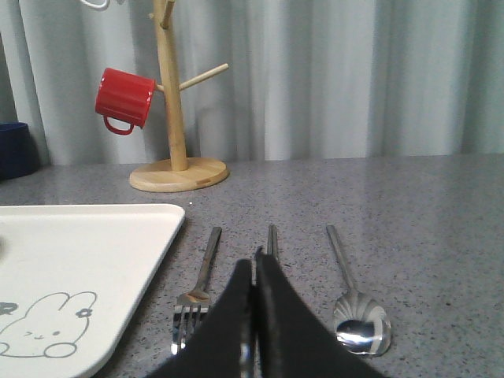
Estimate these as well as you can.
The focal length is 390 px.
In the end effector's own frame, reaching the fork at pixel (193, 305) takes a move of four centimetres to the left, ten centimetres down and twelve centimetres forward.
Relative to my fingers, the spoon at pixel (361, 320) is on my right.
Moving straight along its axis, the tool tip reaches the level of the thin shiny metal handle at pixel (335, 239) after twenty-four centimetres.
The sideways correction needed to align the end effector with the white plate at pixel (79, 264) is sixteen centimetres to the left.
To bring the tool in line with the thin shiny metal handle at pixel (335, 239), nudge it right.
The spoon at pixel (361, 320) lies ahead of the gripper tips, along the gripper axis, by eleven centimetres.
